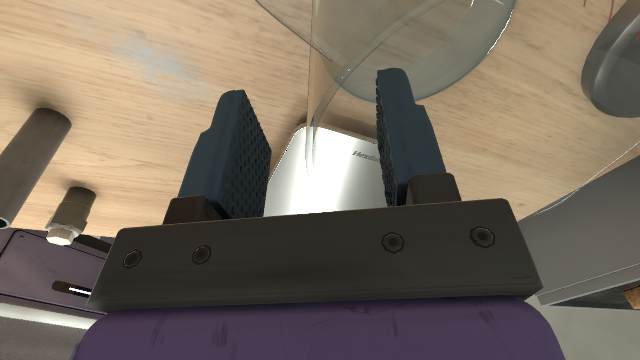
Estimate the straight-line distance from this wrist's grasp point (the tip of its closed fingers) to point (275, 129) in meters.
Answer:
0.165

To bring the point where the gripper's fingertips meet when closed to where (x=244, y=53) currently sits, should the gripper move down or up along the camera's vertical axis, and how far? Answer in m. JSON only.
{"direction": "up", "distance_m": 0.067}

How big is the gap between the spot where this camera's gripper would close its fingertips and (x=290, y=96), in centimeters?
13.8

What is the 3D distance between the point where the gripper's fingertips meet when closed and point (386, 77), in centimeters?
3.5

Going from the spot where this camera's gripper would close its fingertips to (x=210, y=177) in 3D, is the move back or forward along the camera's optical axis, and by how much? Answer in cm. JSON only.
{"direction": "back", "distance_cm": 3.8}

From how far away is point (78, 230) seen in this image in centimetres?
32.4

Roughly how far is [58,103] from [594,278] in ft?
2.227

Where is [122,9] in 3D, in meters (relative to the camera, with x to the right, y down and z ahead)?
(-0.128, -0.111, 0.193)

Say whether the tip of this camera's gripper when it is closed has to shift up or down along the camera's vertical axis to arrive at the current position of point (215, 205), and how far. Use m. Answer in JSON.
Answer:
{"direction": "down", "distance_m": 0.035}

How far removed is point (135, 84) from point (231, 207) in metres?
0.204

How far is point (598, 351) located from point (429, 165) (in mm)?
2295

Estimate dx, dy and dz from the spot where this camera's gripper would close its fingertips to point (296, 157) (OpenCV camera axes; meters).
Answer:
(-0.022, 0.005, 0.166)

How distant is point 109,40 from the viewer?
0.209m

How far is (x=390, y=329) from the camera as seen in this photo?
53 mm

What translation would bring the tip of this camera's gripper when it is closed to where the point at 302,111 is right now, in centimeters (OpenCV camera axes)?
(-1.5, -3.5, 14.2)

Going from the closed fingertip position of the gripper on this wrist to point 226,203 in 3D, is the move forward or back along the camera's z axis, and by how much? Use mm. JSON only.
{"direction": "back", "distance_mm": 36}

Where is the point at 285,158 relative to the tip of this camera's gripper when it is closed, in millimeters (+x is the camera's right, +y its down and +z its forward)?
(-33, 6, 166)

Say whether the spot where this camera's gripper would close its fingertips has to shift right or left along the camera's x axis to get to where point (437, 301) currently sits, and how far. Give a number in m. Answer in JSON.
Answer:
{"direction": "right", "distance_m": 0.024}

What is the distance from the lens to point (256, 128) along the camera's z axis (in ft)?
0.409

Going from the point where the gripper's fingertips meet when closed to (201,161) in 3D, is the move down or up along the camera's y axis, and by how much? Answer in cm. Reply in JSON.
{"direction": "down", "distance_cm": 2.2}
